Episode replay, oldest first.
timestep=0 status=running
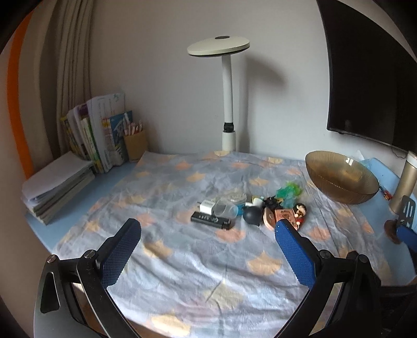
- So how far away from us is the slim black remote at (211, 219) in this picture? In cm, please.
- About 31.3 cm.
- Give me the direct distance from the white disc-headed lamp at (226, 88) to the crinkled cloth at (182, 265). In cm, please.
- About 47.2 cm.
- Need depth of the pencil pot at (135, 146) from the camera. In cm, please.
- About 59.9 cm.
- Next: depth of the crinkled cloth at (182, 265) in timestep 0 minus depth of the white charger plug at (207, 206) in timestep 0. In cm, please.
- About -9.7 cm.
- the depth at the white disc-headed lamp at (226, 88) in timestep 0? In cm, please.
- About 43.8 cm.
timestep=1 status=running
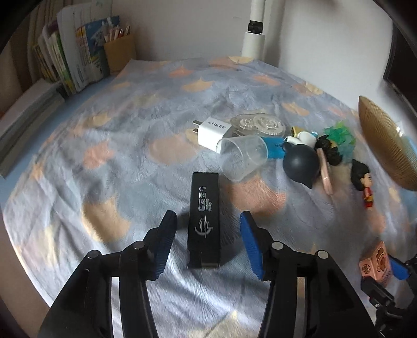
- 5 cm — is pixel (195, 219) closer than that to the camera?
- No.
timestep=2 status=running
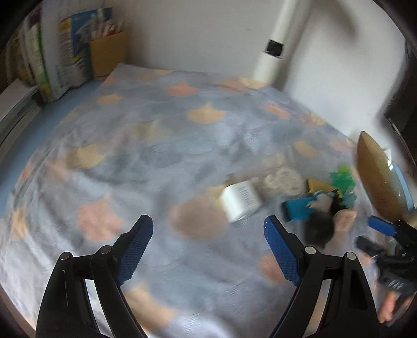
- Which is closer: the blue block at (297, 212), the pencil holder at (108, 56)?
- The blue block.
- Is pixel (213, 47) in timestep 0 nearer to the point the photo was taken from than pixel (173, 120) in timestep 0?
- Yes.
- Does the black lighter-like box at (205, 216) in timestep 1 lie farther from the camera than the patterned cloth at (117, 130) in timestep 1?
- No.
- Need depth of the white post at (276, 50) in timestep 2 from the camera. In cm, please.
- About 20.9 cm.
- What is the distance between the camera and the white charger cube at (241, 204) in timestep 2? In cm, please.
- About 13.9 cm.
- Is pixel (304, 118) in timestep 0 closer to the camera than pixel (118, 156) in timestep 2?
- No.
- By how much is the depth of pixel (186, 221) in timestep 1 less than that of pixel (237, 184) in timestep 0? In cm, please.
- 31.6 cm.
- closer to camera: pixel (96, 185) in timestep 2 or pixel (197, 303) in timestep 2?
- Pixel (197, 303) in timestep 2.
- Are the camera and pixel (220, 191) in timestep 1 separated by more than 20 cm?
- No.
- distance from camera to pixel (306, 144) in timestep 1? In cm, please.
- About 13.7 cm.
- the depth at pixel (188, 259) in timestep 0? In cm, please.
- About 24.3 cm.
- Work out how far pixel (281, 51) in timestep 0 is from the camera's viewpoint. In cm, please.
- About 38.9 cm.
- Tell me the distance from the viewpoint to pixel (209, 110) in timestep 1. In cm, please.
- About 21.6 cm.
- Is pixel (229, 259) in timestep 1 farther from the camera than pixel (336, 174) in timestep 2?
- No.
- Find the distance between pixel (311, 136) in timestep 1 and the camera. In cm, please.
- About 14.9 cm.
